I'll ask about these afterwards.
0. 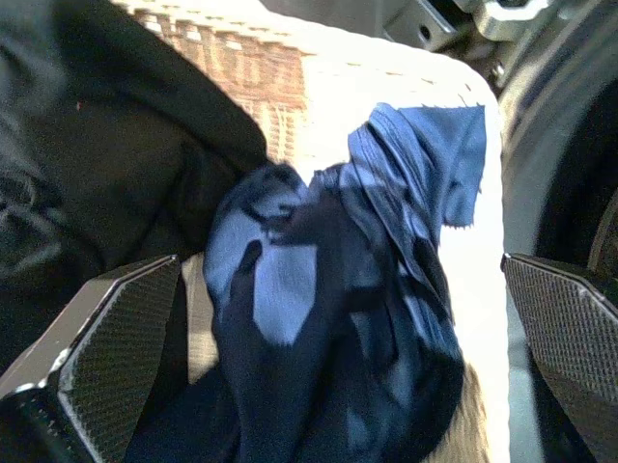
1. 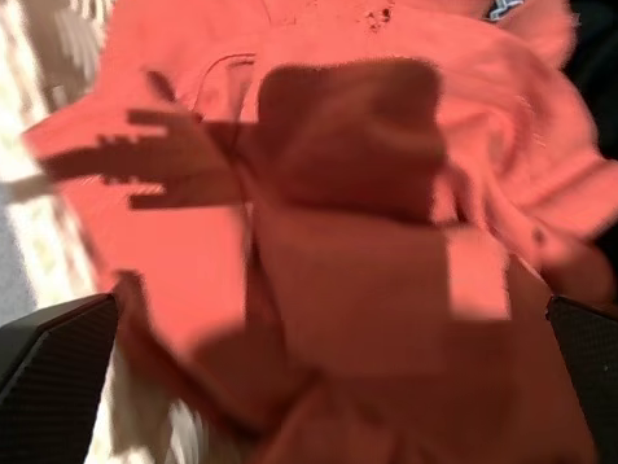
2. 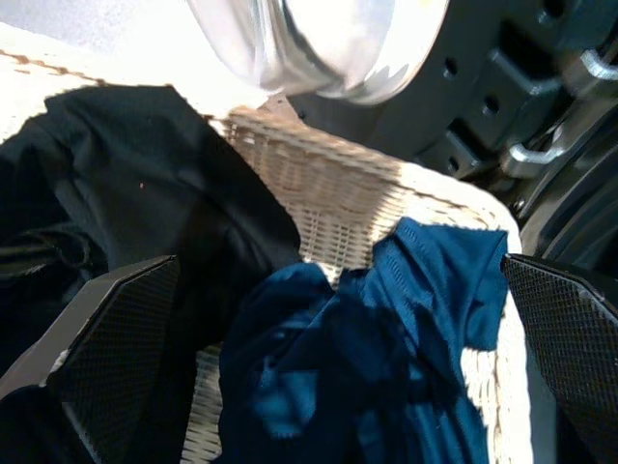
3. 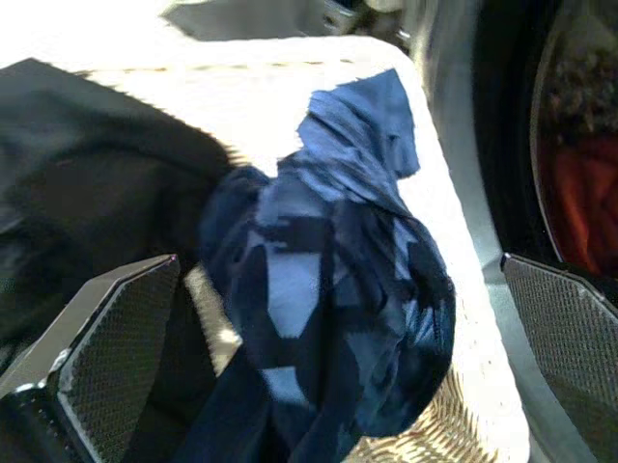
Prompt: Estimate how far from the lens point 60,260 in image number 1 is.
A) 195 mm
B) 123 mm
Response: B

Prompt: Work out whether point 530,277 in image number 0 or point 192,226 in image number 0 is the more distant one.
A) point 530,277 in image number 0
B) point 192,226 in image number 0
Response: B

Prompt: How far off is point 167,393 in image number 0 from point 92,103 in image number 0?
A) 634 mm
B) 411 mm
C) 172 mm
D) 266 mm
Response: C

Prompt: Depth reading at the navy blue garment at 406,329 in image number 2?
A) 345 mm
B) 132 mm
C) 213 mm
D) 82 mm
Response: C

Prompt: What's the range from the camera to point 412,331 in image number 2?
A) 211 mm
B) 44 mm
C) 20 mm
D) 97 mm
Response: A

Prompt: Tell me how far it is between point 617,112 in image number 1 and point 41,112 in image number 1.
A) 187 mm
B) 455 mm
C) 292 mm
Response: A

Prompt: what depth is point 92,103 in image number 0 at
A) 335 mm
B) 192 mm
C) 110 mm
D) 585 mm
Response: B

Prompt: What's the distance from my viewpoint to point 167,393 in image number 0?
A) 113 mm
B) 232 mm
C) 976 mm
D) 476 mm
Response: B

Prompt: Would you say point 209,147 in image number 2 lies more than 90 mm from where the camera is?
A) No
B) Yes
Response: B

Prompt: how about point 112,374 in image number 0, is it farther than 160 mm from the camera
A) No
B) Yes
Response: A

